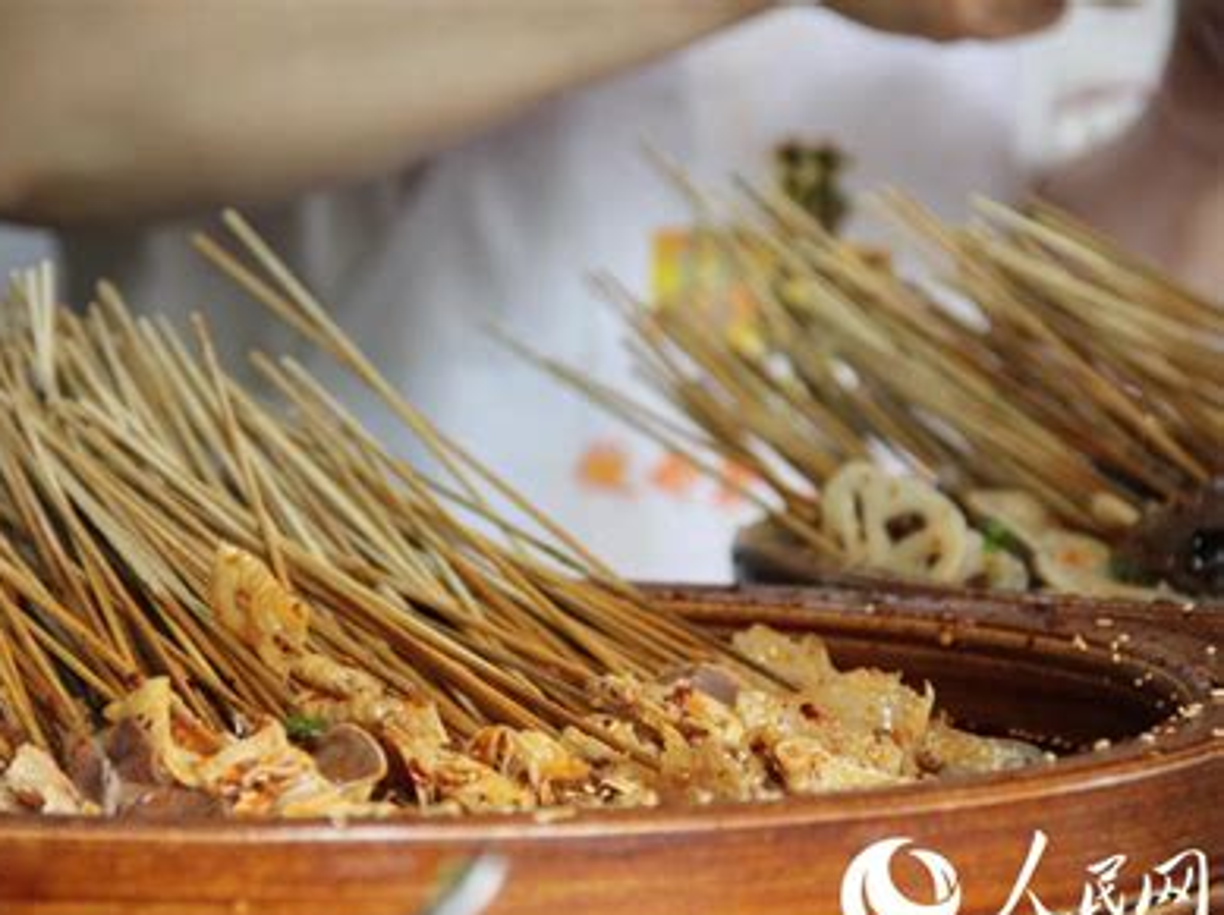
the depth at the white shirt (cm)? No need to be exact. Its depth is about 185 centimeters.
